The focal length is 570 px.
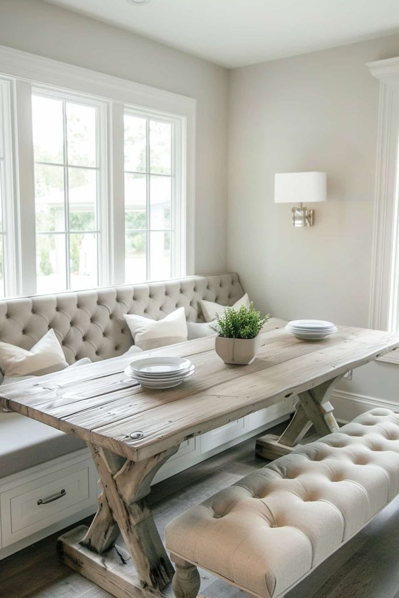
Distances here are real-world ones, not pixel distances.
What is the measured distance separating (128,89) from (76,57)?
1.41ft

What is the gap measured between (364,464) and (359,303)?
188 cm

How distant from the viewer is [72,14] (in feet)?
10.8

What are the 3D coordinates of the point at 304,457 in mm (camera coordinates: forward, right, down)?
(2275, 421, 639)

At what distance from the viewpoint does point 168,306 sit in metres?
3.88

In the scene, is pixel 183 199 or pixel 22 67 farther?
pixel 183 199

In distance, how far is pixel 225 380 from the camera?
7.22ft

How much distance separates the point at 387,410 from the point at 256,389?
1.09m

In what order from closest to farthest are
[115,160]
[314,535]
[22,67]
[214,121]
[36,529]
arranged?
[314,535]
[36,529]
[22,67]
[115,160]
[214,121]

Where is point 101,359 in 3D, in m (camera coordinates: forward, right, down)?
(3.37, -0.59, 0.36)

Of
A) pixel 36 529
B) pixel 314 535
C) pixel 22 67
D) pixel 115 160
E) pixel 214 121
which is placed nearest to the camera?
pixel 314 535

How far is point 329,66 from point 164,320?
6.96 feet

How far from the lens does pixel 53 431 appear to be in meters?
2.42

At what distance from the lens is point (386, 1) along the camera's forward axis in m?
3.13

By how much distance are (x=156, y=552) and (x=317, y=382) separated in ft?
2.94

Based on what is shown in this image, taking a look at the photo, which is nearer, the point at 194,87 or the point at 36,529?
the point at 36,529

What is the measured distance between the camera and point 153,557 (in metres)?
2.04

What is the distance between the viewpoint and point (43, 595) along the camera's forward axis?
2.12 meters

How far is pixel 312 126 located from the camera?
4056 millimetres

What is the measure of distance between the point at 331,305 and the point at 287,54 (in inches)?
72.4

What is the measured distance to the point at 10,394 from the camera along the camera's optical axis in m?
2.03

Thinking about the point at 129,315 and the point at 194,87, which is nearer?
the point at 129,315

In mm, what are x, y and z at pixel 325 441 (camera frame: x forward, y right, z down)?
(2459, 547, 619)
